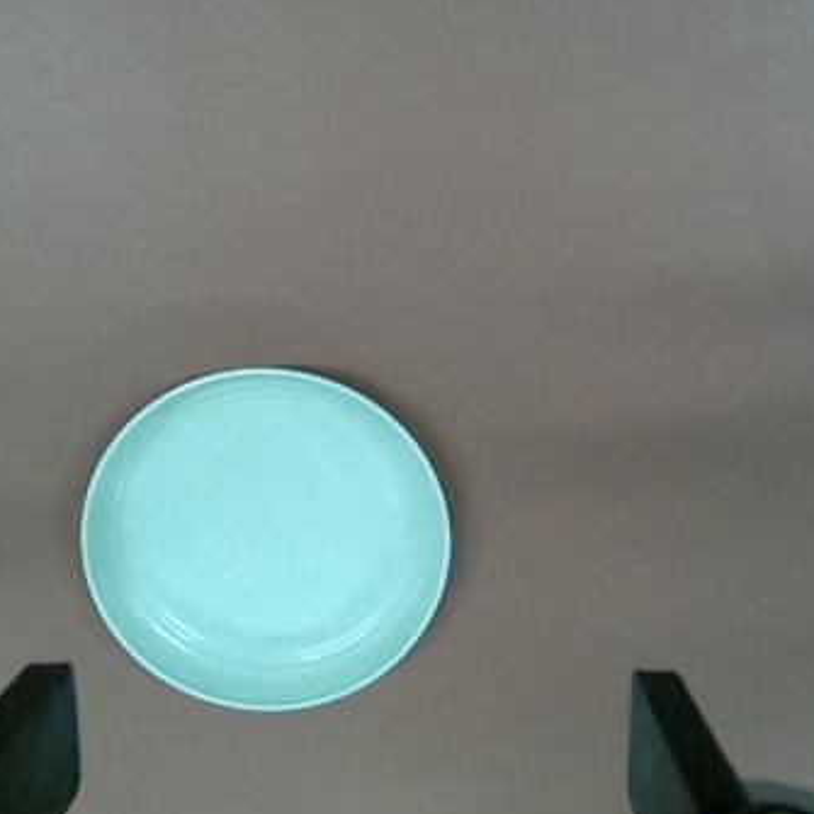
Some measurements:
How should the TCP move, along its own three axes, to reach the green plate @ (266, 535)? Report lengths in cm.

left by 7.5; down by 8.8; forward by 36.0

